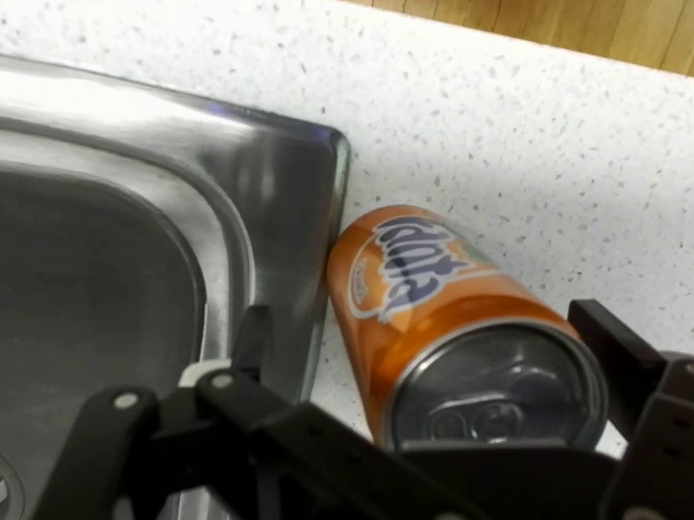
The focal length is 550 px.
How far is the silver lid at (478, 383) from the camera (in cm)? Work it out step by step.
Real size ~ 4.9 cm
Edges: (399, 384), (604, 382)
Apparent size = sqrt((604 - 399)**2 + (384 - 382)**2) = 205 px
Depth = focal length * real size / apparent size = 550 * 4.9 / 205 = 13.1 cm
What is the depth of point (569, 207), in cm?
22.2
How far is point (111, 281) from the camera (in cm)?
32.2
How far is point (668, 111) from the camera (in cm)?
21.2
